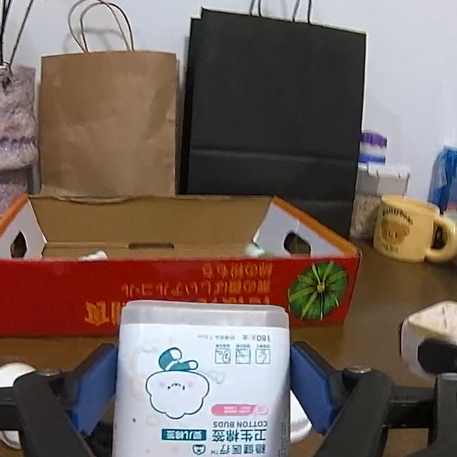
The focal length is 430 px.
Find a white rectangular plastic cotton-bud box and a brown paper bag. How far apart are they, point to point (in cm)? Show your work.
White rectangular plastic cotton-bud box: at (202, 395), depth ~ 12.6 cm
Brown paper bag: at (106, 106), depth ~ 58.6 cm
Offset in the image plane ~ 28.3 cm
Depth offset = 58.6 - 12.6 = 46.0 cm
Straight-line distance = sqrt(offset in the image plane**2 + depth offset**2) = sqrt(28.3**2 + 46.0**2) = 54.0 cm
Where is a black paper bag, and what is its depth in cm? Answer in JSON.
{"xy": [272, 91], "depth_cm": 56.7}
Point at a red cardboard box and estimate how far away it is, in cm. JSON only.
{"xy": [317, 262], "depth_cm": 35.9}
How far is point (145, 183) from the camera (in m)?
0.614
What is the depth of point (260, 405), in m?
0.127
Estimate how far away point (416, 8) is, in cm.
65.4
